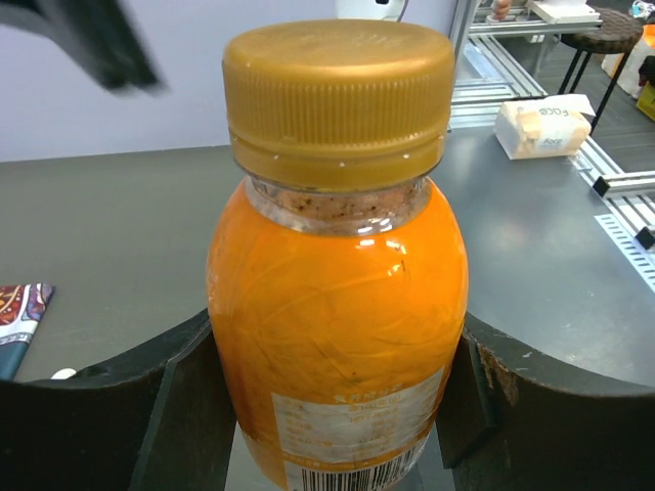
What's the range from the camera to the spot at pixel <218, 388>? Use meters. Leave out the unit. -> 0.101
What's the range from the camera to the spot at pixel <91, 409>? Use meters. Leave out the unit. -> 0.052
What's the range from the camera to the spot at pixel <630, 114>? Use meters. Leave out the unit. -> 2.455
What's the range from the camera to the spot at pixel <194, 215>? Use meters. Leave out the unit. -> 0.660
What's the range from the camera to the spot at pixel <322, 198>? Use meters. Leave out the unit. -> 0.067
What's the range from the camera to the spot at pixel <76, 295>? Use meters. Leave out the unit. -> 0.553
